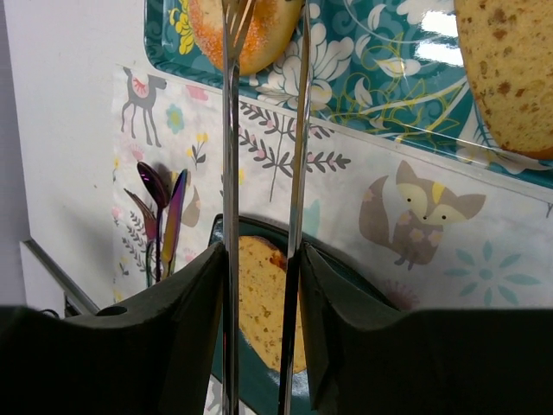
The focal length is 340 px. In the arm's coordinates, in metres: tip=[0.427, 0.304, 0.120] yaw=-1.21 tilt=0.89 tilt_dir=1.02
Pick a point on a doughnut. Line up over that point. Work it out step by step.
Doughnut: at (275, 17)
Where the gripper would land: (356, 211)
Gap right in the picture: about -0.044 m
Gap up in the picture: about 0.117 m
Picture right, in the arm's axes = (cos(yaw), sin(yaw)) = (cos(-1.21), sin(-1.21)) = (0.353, -0.936)
Picture up, in the arm's axes = (-sin(yaw), cos(yaw)) = (0.936, 0.353)
Move = gap right * picture right + gap up * picture up = -0.044 * (0.353, -0.936) + 0.117 * (0.936, 0.353) = (0.094, 0.082) m
New position = tip + move = (0.427, 0.304) + (0.094, 0.082) = (0.521, 0.386) m
Length of the move = sqrt(0.094^2 + 0.082^2) = 0.125 m
Lined up already (within 0.02 m)? 0.125 >= 0.02, so no
